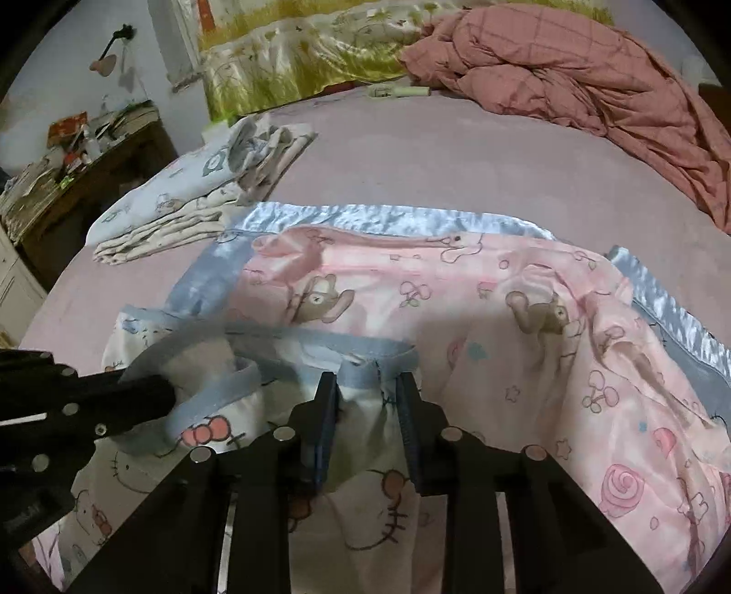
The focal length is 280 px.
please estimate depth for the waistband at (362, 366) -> 0.116 meters
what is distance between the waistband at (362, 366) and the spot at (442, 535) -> 0.080 meters
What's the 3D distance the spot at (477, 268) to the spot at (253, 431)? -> 0.143 meters
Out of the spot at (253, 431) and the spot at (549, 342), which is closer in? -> The spot at (253, 431)
